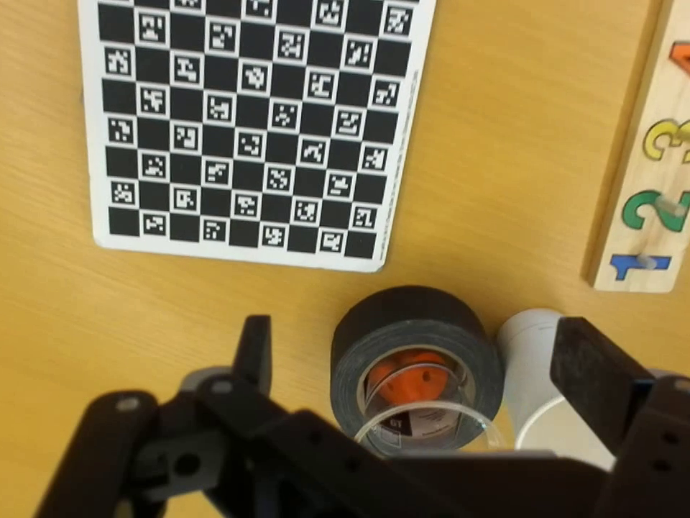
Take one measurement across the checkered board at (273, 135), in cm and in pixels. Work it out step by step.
Physical span ≈ 20.0 cm
Endpoints: (87, 135), (408, 135)
Span in the image = 408 - 87 = 321 px
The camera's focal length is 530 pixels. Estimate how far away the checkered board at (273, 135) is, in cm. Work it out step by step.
Distance = focal length × physical span / span in the image = 530 × 20.0 / 321 = 33.0 cm
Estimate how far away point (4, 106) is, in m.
0.342
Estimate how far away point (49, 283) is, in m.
0.396
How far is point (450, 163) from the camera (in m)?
0.345
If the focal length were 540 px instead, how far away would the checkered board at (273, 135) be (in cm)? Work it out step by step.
Distance = focal length × physical span / span in the image = 540 × 20.0 / 321 = 33.6 cm
